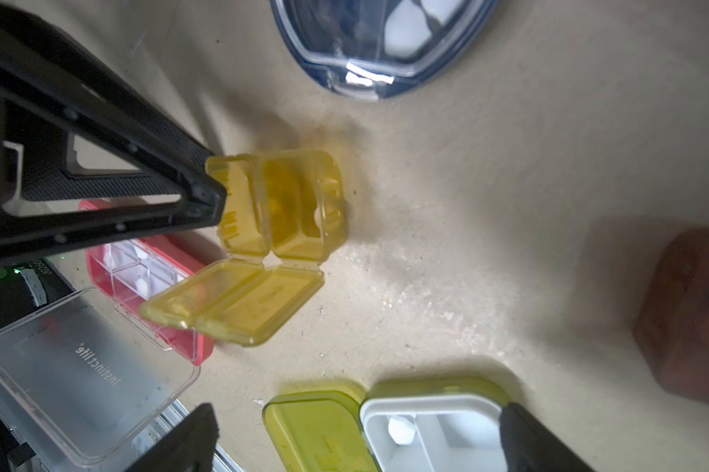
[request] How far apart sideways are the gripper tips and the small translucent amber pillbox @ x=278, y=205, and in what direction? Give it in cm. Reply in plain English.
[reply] The side offset from the fingertips to the small translucent amber pillbox @ x=278, y=205 works out to 3.3 cm to the left.
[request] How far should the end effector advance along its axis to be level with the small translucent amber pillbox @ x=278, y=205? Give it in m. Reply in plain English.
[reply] For the fingertips to be even with the small translucent amber pillbox @ x=278, y=205, the arm must advance 0.052 m.
